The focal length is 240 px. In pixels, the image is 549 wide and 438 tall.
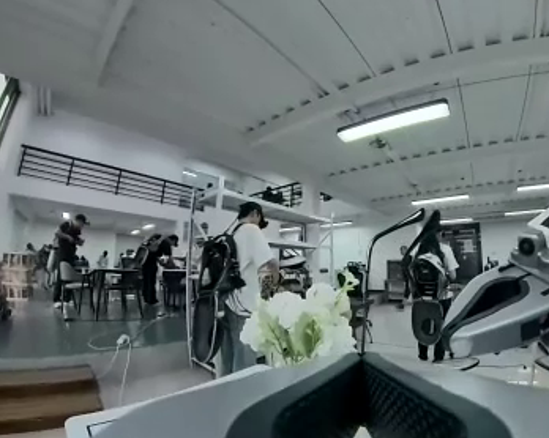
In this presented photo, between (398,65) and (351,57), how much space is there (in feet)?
1.443

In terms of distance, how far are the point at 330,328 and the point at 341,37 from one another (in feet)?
7.042

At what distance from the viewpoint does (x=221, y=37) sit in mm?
1815

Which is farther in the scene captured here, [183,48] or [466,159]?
[466,159]

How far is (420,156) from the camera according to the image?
3325 mm

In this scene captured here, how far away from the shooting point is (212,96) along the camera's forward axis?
2620 millimetres

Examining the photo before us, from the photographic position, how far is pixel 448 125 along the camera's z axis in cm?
239.3

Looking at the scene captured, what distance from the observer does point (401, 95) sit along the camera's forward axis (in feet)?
7.007

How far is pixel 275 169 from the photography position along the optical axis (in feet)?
12.441

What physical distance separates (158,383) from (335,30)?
343.9 cm

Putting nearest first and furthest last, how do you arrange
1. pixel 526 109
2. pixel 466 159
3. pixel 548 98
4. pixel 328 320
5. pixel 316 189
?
pixel 328 320, pixel 548 98, pixel 526 109, pixel 466 159, pixel 316 189

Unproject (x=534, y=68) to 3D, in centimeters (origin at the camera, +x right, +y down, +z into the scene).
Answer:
(220.4, -154.1, 114.9)

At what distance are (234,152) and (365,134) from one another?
1758mm

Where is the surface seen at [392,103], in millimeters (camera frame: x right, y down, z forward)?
(1205, -1327, 2286)

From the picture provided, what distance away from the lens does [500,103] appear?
5.670 ft

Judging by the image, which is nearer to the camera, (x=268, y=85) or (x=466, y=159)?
(x=268, y=85)

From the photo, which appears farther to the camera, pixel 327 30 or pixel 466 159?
pixel 466 159

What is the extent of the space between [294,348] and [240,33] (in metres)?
2.252

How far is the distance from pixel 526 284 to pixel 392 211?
4701 mm

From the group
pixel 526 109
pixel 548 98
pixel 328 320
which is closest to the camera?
pixel 328 320

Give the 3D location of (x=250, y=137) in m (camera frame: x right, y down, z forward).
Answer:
(-0.349, -1.066, 3.225)

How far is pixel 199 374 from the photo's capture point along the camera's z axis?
2.282 meters

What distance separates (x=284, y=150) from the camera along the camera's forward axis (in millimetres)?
3770
